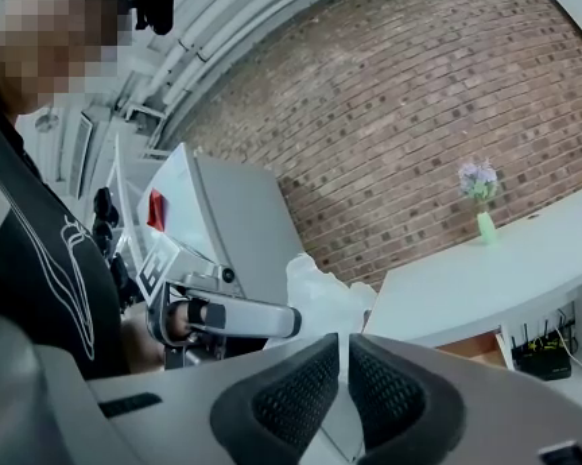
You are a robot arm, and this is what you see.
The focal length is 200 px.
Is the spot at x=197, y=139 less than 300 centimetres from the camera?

Yes

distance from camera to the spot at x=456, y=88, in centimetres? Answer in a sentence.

From the viewpoint of this photo, the spot at x=456, y=88 is 69 centimetres away.

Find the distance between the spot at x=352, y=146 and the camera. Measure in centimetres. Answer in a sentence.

The spot at x=352, y=146 lies at roughly 104 centimetres from the camera.

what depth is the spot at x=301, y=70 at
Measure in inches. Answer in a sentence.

From the lens, the spot at x=301, y=70 is about 45 inches away.

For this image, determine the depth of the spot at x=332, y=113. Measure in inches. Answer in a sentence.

The spot at x=332, y=113 lies at roughly 42 inches from the camera.

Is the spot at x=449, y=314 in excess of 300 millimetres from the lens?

Yes

